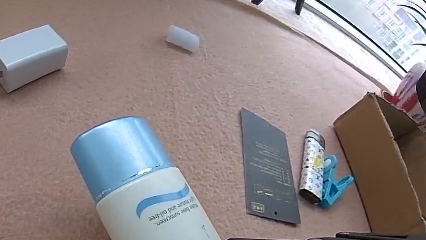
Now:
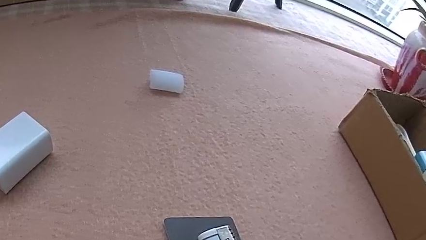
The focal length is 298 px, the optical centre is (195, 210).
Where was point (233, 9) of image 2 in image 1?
[254, 2]
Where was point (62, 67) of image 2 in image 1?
[88, 4]
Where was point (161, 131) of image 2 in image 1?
[169, 77]
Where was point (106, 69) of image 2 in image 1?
[129, 15]
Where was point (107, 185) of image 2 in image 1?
[108, 107]
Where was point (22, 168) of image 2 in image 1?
[32, 71]
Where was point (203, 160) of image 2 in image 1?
[203, 111]
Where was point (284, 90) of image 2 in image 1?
[288, 78]
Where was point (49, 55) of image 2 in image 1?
out of view
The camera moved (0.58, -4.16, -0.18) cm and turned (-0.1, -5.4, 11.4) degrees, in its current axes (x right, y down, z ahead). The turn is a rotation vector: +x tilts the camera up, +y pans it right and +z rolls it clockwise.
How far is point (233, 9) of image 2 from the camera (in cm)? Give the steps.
Match in image 1: (254, 2)
Lens distortion: too large to triangulate
Estimated depth ≈ 38.0 cm
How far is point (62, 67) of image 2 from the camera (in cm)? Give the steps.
Match in image 1: (88, 4)
Lens distortion: too large to triangulate
Estimated depth ≈ 23.1 cm
